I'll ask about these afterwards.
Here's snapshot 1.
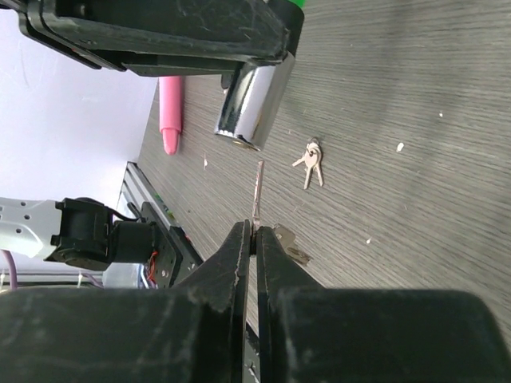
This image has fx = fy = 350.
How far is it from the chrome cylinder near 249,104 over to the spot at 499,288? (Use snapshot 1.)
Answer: 0.141 m
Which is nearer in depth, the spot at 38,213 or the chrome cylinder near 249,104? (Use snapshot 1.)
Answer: the chrome cylinder near 249,104
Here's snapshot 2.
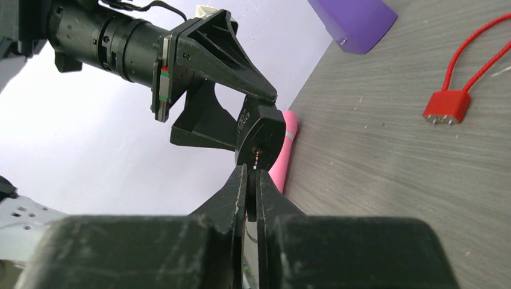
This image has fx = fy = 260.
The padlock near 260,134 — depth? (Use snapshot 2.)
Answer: 0.184 m
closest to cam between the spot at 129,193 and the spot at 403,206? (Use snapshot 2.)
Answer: the spot at 403,206
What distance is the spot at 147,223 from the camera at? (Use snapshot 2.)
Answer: 0.034 m
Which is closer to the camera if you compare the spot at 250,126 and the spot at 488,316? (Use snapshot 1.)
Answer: the spot at 488,316
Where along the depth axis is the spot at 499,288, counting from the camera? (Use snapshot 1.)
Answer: 0.157 m
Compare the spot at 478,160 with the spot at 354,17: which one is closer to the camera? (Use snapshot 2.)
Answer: the spot at 478,160
